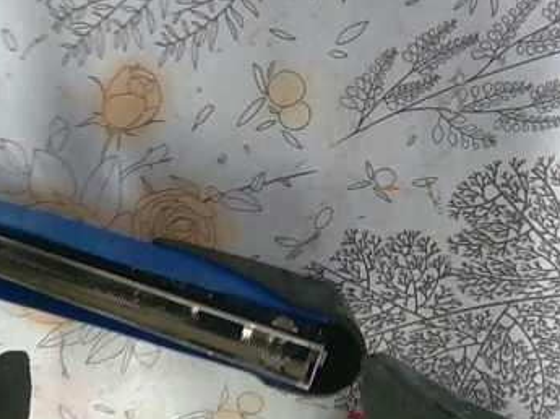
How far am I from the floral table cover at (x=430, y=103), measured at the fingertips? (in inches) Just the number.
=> 3.7
